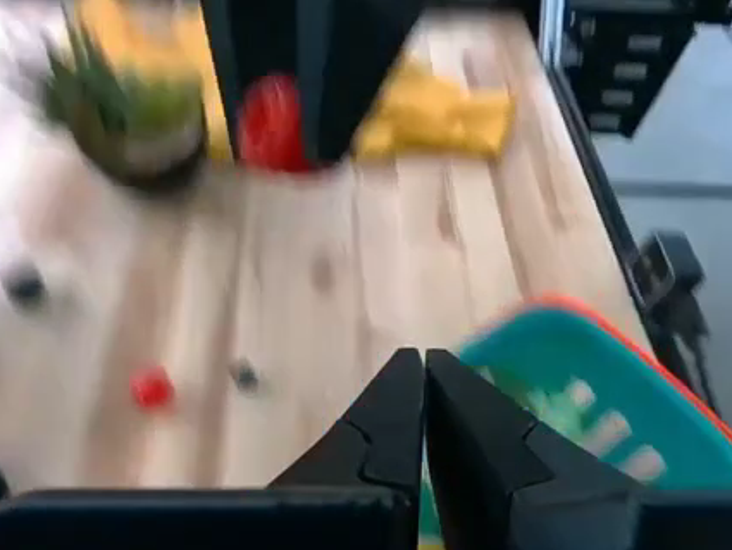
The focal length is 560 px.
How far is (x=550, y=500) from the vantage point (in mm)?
51

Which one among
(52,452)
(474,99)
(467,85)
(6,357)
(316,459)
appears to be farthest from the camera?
(467,85)

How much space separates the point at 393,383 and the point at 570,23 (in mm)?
754

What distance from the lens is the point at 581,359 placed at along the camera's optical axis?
0.332m

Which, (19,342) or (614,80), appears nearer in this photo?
(19,342)

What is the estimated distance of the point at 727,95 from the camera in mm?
2142

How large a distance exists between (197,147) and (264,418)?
0.731 ft

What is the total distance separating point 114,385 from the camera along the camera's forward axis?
37.8cm

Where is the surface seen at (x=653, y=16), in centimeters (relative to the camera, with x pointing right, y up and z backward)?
(37.0, 33.2, -70.4)

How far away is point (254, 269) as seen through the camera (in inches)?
17.38

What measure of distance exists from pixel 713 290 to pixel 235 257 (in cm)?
153.8

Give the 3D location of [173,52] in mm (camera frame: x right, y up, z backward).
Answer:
(-199, 229, -580)

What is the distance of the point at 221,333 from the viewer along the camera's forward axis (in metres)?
0.406

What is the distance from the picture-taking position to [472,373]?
0.306 ft

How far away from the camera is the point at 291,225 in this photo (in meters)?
0.471

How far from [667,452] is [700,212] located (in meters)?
1.686

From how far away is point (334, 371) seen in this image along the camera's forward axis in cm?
39.5

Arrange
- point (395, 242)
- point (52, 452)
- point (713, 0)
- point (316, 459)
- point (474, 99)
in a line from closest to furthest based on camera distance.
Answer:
1. point (316, 459)
2. point (52, 452)
3. point (395, 242)
4. point (474, 99)
5. point (713, 0)

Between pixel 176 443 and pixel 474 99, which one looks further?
pixel 474 99

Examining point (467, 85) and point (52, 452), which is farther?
point (467, 85)

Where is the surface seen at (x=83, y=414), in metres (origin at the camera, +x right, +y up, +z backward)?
(-0.183, -0.091, -0.364)

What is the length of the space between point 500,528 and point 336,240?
0.409m

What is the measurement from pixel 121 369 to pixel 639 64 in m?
0.740
